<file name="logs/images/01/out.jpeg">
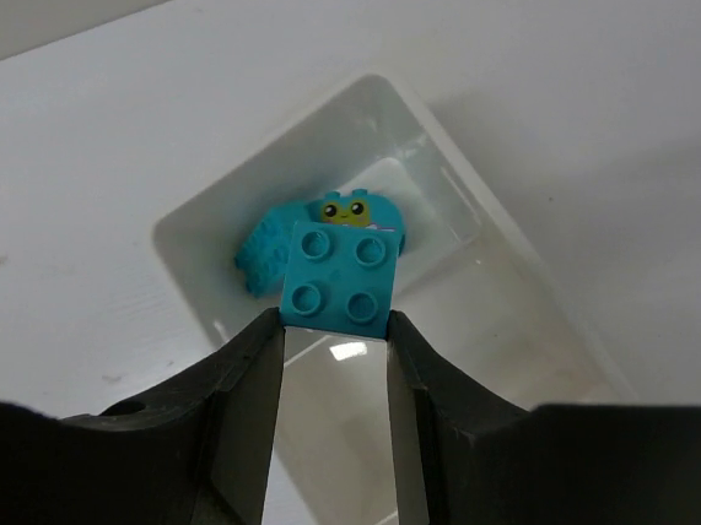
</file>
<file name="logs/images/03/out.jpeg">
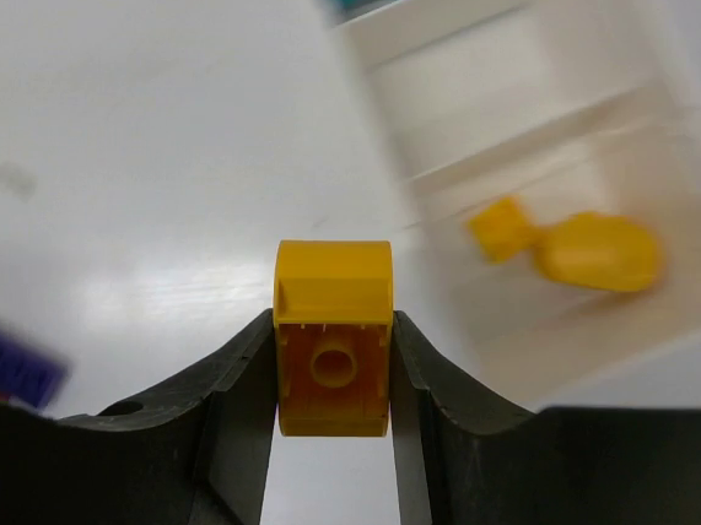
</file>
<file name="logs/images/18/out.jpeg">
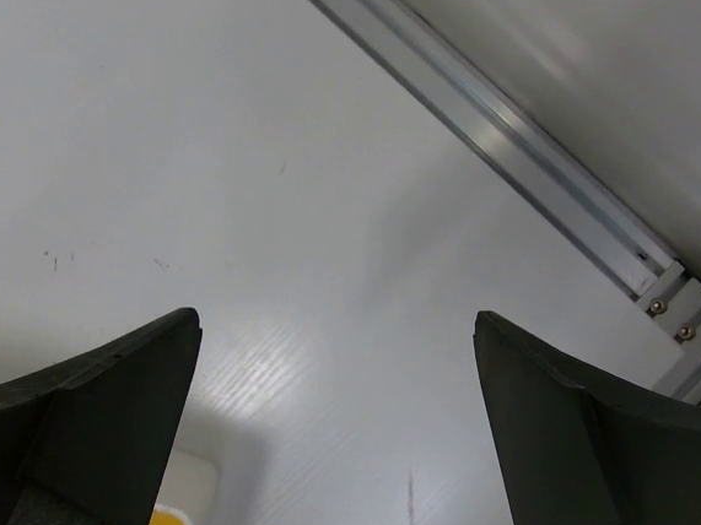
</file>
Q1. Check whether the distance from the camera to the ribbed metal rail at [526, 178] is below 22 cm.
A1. No

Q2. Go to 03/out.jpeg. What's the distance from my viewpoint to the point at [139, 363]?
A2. 30.1 cm

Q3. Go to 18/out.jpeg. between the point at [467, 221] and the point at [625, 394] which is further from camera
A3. The point at [467, 221]

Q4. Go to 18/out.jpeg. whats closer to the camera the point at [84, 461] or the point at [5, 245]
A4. The point at [84, 461]

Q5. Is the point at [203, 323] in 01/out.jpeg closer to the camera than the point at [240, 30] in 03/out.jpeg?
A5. Yes

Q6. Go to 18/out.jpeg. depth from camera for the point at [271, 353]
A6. 37.0 cm

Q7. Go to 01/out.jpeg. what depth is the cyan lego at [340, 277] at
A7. 13.8 cm

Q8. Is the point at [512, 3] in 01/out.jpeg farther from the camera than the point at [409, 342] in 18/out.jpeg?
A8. No

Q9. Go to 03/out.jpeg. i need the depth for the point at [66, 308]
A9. 30.3 cm

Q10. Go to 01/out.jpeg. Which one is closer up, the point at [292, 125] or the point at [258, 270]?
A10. The point at [292, 125]

